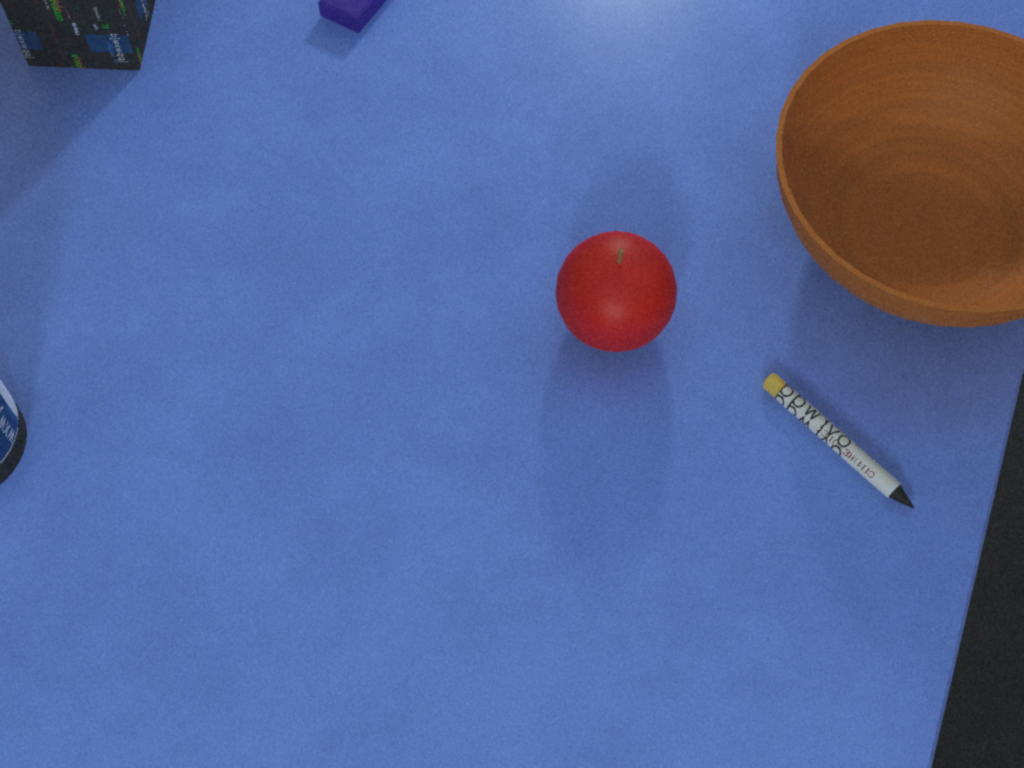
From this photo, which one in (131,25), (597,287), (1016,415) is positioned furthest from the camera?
(1016,415)

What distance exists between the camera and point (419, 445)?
747 mm

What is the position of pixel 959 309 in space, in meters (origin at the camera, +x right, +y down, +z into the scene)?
(0.216, -0.036, 0.705)

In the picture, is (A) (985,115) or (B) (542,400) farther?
(A) (985,115)

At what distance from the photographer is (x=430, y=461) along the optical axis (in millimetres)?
743

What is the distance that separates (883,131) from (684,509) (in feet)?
0.84

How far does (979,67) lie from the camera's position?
31.61 inches

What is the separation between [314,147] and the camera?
0.83 meters

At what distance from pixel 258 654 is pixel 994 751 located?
950 millimetres

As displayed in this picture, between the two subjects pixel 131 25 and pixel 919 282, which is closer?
pixel 919 282

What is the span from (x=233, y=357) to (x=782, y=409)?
0.946 feet

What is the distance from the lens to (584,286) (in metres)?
0.73

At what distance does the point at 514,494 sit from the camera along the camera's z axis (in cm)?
73.4

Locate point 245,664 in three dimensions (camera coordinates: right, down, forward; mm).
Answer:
(-126, 133, 694)

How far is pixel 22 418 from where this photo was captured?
0.75 meters

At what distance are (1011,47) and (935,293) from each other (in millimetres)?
140

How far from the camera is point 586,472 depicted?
74.0 cm
